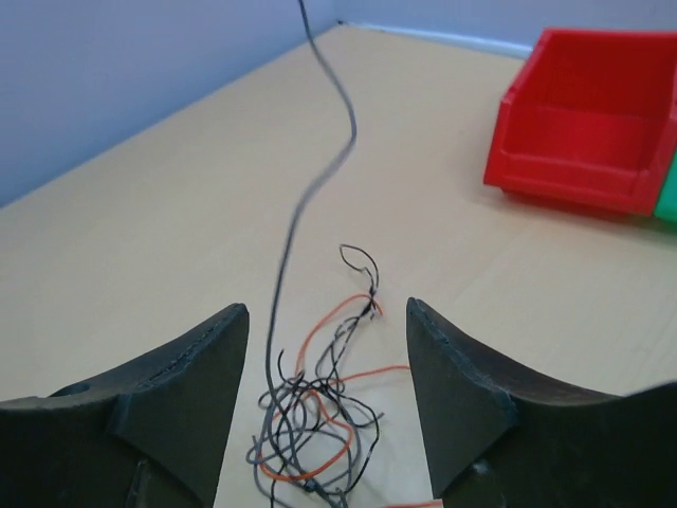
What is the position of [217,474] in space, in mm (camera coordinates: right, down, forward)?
(-33, 58, 111)

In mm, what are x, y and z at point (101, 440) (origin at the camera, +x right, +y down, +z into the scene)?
(-34, 26, 58)

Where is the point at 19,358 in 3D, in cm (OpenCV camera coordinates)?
(-26.5, 8.4, 34.1)

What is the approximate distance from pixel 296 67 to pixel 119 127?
27.9 centimetres

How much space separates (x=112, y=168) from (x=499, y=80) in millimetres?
495

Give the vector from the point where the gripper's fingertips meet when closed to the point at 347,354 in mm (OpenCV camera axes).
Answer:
(10, 48, 142)

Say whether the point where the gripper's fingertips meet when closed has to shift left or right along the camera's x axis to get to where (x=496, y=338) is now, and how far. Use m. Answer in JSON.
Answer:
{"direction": "right", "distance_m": 0.109}

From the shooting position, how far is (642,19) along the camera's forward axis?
0.448m

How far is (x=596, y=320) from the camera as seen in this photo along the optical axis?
0.899ft

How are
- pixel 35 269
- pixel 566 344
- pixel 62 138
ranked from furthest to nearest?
pixel 62 138 > pixel 35 269 > pixel 566 344

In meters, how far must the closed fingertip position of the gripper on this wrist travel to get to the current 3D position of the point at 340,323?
0.163

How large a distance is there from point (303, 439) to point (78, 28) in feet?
1.897

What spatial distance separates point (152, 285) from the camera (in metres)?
0.371

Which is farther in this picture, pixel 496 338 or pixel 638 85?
pixel 638 85

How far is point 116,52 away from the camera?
1.856 feet

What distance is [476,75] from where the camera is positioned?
521mm

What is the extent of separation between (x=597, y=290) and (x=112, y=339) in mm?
370

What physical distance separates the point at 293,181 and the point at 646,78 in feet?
1.127

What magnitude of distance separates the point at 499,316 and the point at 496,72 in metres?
0.366

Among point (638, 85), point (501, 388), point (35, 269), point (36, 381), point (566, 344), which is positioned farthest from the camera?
point (35, 269)

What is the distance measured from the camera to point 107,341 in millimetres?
336

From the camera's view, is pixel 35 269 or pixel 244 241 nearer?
pixel 244 241

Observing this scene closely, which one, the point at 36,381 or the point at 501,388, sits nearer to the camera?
the point at 501,388

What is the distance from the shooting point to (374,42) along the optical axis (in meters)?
0.649

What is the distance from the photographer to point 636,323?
26.7 centimetres

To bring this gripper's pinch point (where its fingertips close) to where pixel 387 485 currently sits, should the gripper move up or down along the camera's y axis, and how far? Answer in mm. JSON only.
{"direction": "down", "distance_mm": 107}

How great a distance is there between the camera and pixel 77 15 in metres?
0.521
